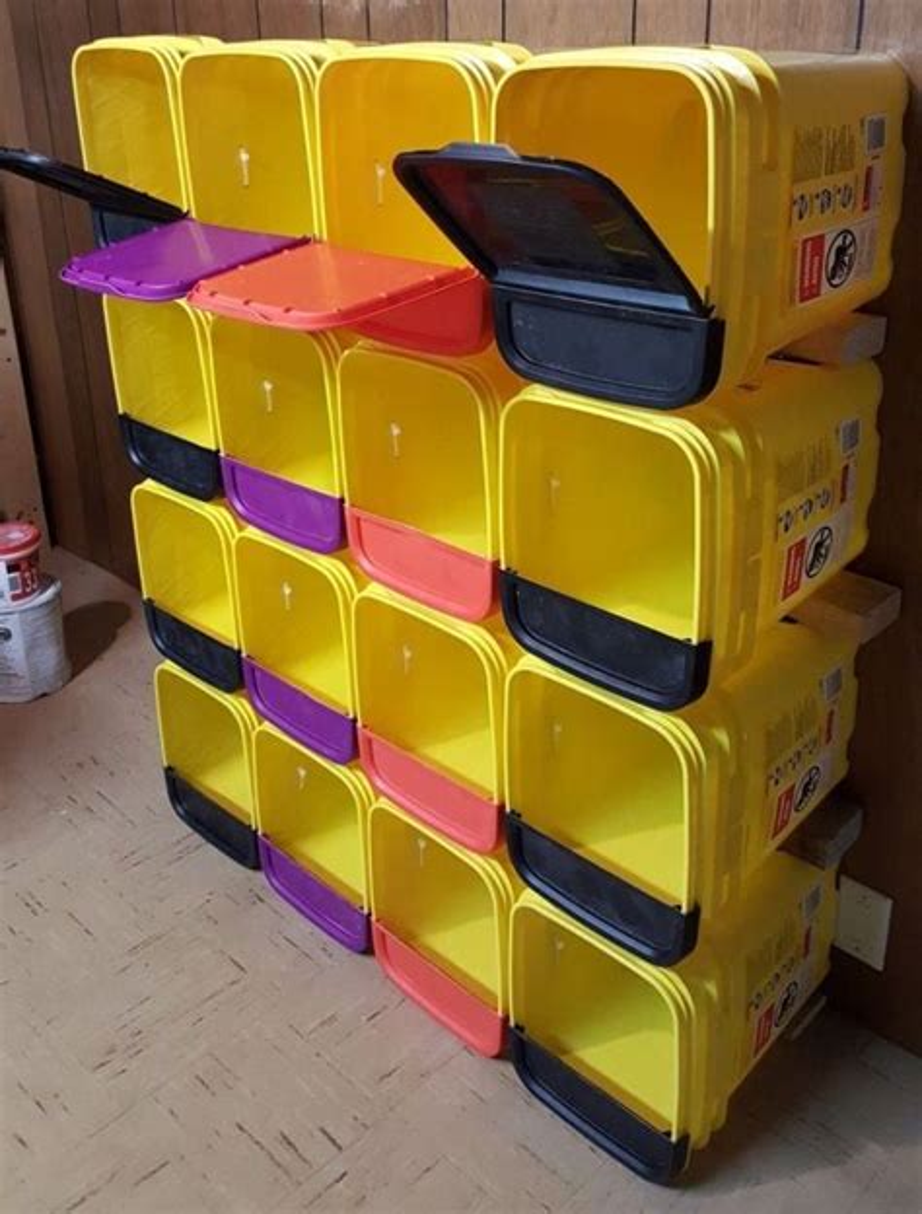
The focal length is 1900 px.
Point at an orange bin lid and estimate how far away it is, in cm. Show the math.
Position in the image: (356, 296)
Edges: (197, 285), (489, 312)
Apparent span = sqrt((489 - 197)^2 + (312 - 285)^2) = 293 px
Actual span ≈ 25.0 cm
Depth = focal length * actual span / apparent span = 1900 * 25.0 / 293 = 162.1 cm
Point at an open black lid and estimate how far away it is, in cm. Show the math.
Position in the image: (570, 273)
Edges: (407, 152), (703, 393)
Apparent span = sqrt((703 - 407)^2 + (393 - 152)^2) = 382 px
Actual span ≈ 29.1 cm
Depth = focal length * actual span / apparent span = 1900 * 29.1 / 382 = 144.7 cm
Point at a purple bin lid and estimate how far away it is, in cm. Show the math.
Position in the image: (170, 259)
Edges: (63, 279), (308, 238)
Apparent span = sqrt((308 - 63)^2 + (279 - 238)^2) = 248 px
Actual span ≈ 23.6 cm
Depth = focal length * actual span / apparent span = 1900 * 23.6 / 248 = 180.8 cm
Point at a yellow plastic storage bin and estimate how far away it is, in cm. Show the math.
Position in the image: (673, 211)
Edges: (463, 249), (899, 164)
Apparent span = sqrt((899 - 463)^2 + (249 - 164)^2) = 444 px
Actual span ≈ 34.3 cm
Depth = focal length * actual span / apparent span = 1900 * 34.3 / 444 = 146.8 cm
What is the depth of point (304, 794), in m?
2.157
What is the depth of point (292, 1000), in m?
2.012
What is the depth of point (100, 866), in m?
2.240
